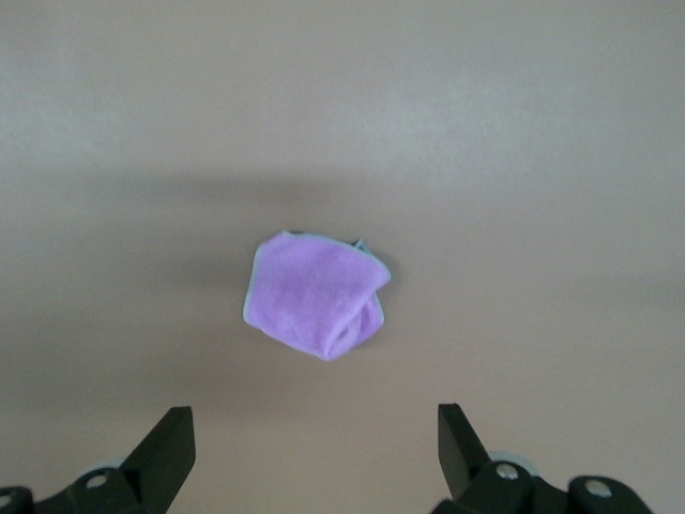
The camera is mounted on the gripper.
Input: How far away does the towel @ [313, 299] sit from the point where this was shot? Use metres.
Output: Roughly 0.480 metres
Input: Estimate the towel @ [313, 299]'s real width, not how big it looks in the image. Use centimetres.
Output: Roughly 15.9 centimetres
